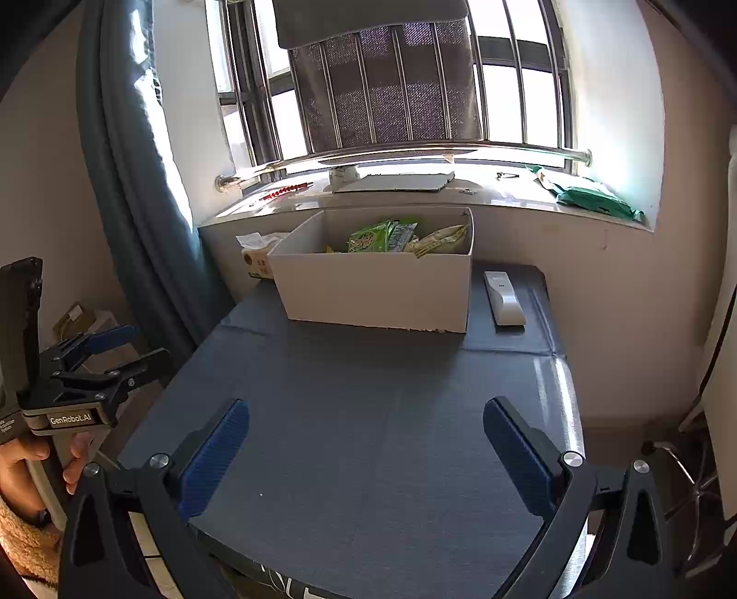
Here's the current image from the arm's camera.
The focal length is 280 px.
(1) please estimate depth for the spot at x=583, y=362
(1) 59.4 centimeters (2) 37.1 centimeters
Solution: 1
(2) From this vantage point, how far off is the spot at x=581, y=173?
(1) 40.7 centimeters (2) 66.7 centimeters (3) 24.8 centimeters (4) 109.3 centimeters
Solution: 2
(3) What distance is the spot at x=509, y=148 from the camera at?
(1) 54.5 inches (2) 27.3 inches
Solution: 2
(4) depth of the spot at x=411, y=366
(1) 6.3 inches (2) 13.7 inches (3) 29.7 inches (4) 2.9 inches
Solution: 2
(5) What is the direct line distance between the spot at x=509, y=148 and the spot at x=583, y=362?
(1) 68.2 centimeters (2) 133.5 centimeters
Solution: 1
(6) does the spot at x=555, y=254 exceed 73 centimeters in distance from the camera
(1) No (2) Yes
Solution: 1
